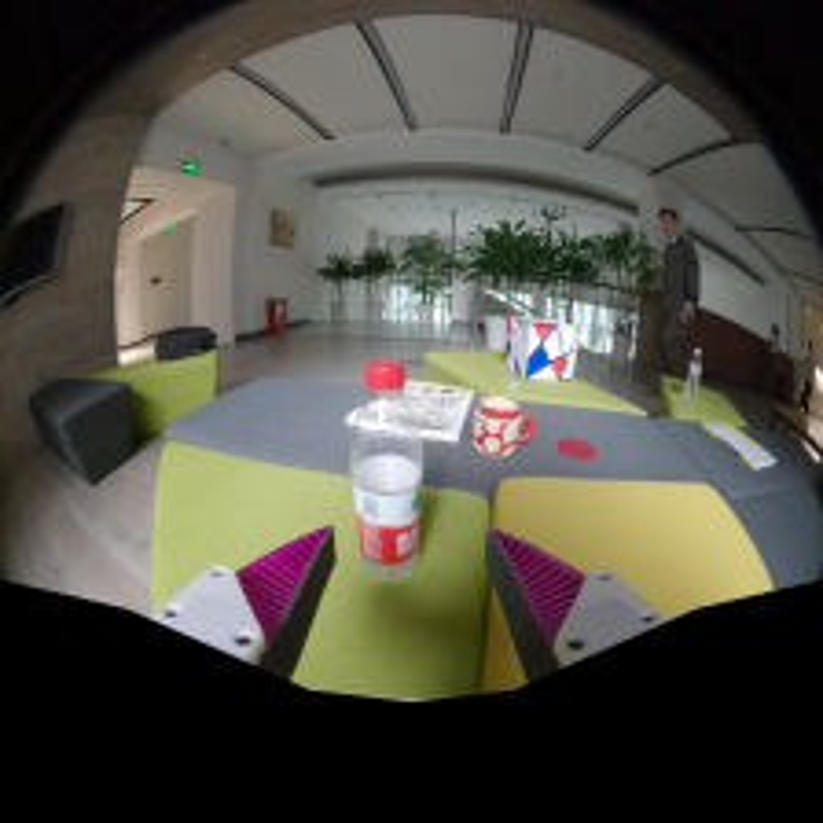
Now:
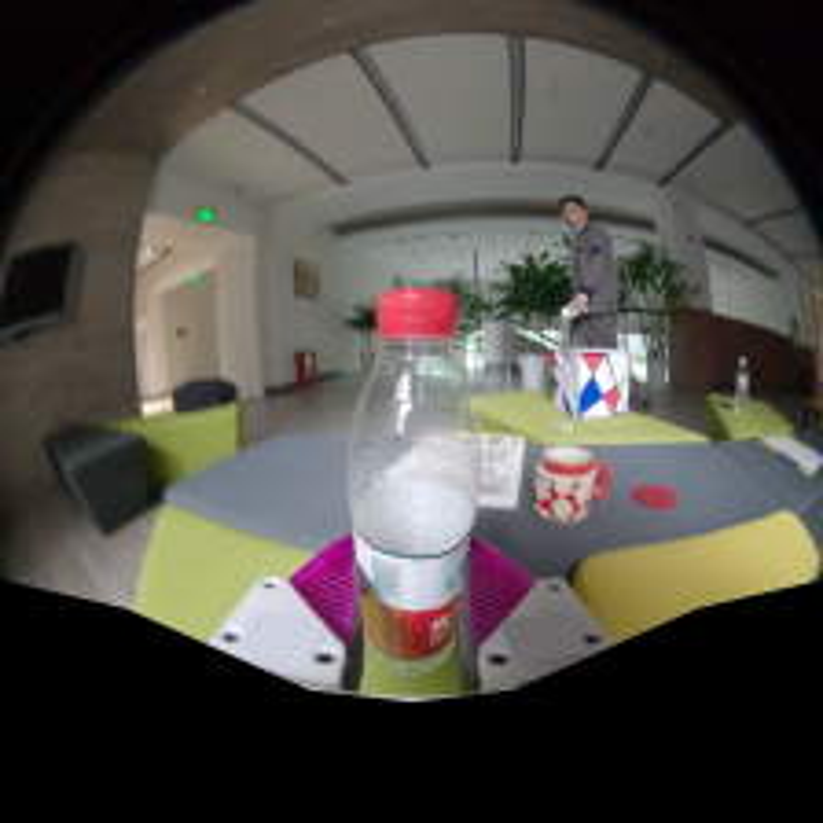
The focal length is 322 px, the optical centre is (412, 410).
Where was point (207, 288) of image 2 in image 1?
[184, 236]
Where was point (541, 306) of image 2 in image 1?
[512, 271]
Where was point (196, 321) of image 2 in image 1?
[171, 269]
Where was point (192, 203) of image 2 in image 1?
[179, 157]
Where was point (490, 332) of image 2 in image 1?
[459, 290]
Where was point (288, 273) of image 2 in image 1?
[266, 223]
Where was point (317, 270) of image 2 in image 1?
[294, 220]
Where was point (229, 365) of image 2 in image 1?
[202, 313]
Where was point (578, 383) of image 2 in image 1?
[528, 349]
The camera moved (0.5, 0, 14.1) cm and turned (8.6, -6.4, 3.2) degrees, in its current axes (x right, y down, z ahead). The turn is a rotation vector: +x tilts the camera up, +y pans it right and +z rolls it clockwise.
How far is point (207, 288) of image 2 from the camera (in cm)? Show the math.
Match in image 1: (184, 236)
Lens distortion: too large to triangulate
Estimated depth ~ 585.3 cm
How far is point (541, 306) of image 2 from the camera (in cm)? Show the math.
Match in image 1: (512, 271)
Lens distortion: too large to triangulate
Estimated depth ~ 338.0 cm
